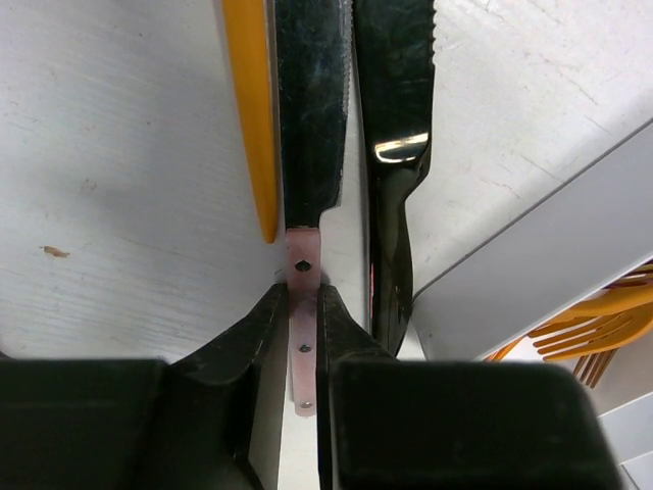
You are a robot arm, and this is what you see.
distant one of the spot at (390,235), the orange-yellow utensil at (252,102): The spot at (390,235).
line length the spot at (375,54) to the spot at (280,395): 9.2 cm.
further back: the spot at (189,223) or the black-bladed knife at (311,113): The spot at (189,223).
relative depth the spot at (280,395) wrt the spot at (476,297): -2.7 cm.
